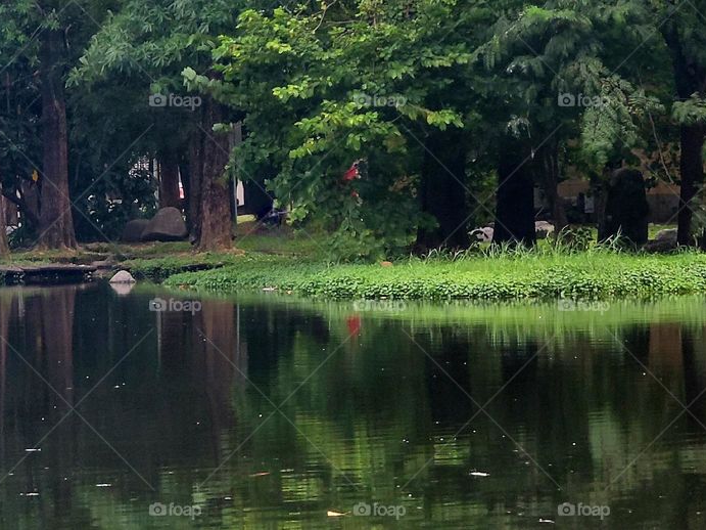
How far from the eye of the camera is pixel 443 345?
20417 mm

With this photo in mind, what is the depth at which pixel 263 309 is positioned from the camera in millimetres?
27725

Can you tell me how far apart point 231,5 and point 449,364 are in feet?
65.3

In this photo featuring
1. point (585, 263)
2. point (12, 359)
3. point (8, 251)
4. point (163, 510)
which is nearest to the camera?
point (163, 510)

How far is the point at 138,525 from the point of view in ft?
34.2

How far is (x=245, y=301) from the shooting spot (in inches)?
1179

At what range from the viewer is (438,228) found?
3552cm

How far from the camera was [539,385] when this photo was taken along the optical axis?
16.4 m

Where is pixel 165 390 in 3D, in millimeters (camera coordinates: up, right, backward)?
(-1344, -2018, -17165)

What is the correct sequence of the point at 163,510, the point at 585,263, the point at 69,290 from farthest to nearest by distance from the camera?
1. the point at 69,290
2. the point at 585,263
3. the point at 163,510

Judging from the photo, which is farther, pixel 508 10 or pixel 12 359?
pixel 508 10

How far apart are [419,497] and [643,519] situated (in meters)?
1.65

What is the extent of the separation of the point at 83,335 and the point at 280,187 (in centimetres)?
1024

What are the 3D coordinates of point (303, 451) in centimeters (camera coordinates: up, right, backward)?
(-152, -40, -1304)

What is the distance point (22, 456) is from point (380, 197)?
21503mm

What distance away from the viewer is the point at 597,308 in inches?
1005

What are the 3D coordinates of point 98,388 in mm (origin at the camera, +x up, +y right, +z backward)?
(-1344, -2776, -17449)

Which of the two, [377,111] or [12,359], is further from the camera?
[377,111]

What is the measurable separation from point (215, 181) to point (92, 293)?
8.27 metres

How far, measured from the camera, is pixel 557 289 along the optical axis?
2784cm

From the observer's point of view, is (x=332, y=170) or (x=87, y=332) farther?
(x=332, y=170)

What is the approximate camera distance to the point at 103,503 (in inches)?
438

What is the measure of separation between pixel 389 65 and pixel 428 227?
3745 millimetres
